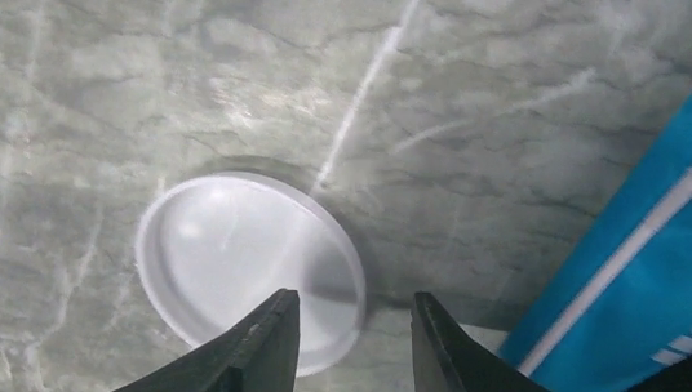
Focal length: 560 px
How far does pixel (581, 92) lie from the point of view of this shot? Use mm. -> I'd say 115 millimetres.
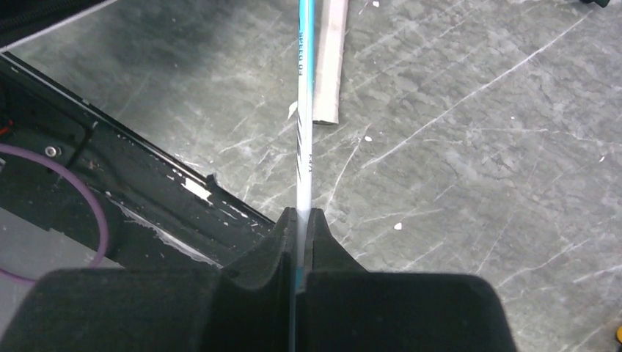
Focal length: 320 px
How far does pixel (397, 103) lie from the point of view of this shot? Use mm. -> I'd say 350 millimetres.
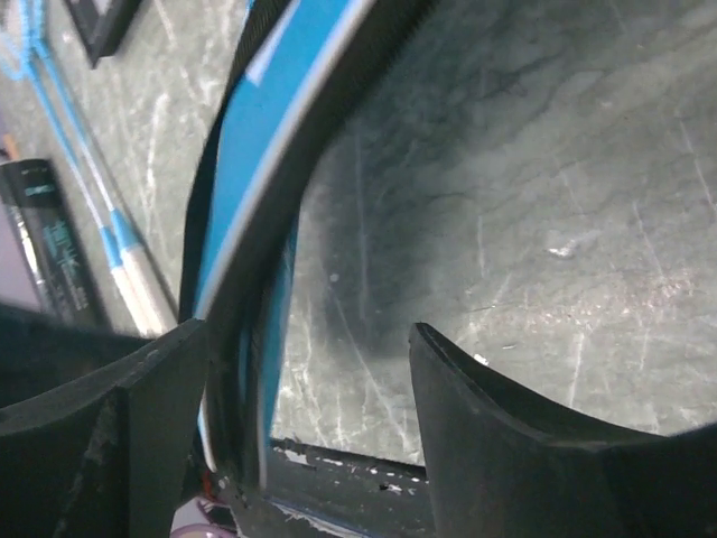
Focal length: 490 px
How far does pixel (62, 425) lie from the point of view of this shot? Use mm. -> I'd say 65 millimetres.
